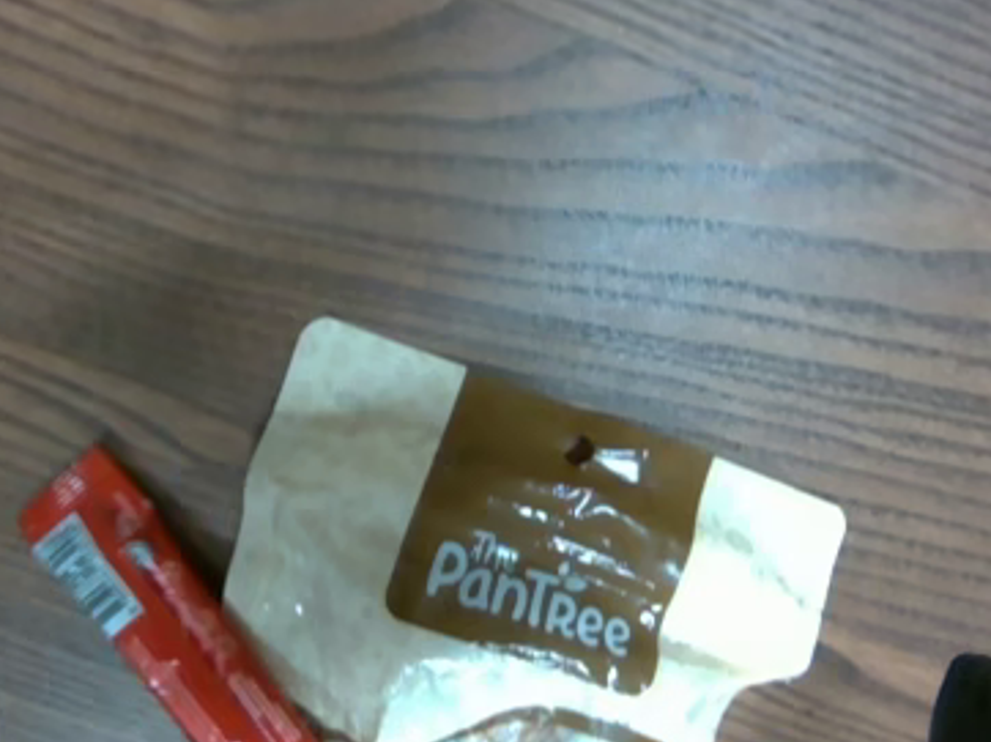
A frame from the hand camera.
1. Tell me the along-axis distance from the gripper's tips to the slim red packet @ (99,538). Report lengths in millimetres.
about 120 mm
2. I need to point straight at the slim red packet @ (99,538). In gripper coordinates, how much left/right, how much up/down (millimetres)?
left 90 mm, down 64 mm
